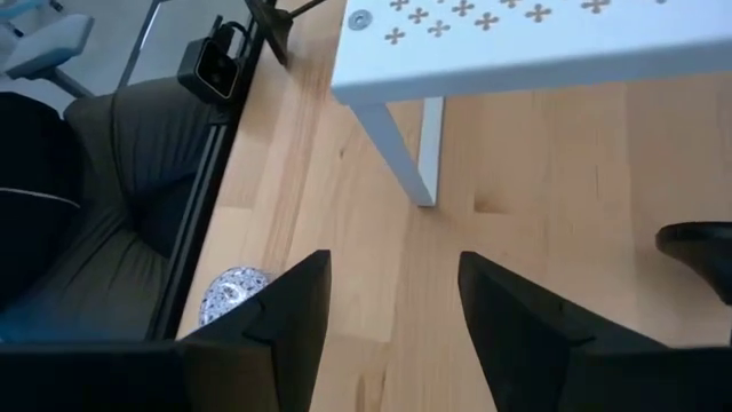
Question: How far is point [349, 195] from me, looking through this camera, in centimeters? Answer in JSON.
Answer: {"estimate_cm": 29.7}

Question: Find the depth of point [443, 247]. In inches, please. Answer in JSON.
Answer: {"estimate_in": 10.1}

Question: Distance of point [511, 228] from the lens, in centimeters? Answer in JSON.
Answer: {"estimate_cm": 24.6}

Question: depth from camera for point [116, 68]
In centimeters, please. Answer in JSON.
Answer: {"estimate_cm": 202.0}

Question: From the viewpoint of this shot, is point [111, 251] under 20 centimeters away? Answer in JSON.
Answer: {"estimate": false}

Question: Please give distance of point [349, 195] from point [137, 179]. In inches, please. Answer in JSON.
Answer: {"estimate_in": 14.1}

